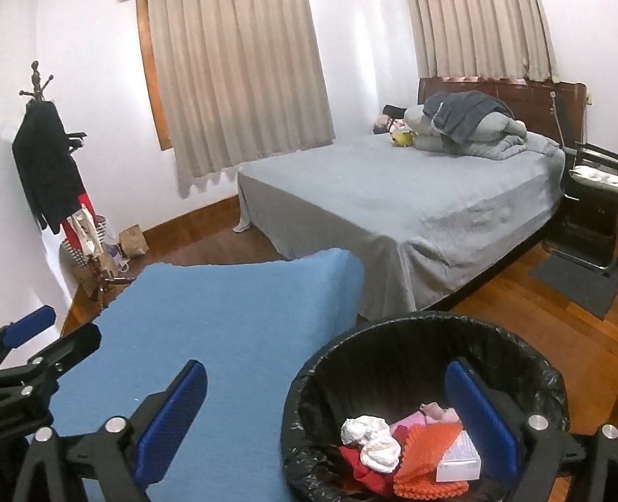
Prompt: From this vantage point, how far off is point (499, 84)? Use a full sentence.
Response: The photo places point (499, 84) at a depth of 189.9 cm.

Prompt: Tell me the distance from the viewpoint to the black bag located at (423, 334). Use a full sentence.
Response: The photo places the black bag located at (423, 334) at a depth of 41.7 cm.

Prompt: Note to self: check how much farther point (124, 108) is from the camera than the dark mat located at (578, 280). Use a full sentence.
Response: Relative to the dark mat located at (578, 280), point (124, 108) is further back by 94.5 cm.

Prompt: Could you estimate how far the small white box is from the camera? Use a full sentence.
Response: Relative to the camera, the small white box sits at a depth of 24.8 cm.

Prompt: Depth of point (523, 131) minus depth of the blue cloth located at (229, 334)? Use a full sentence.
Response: Subtracting the depth of the blue cloth located at (229, 334) from that of point (523, 131) gives 98.6 cm.

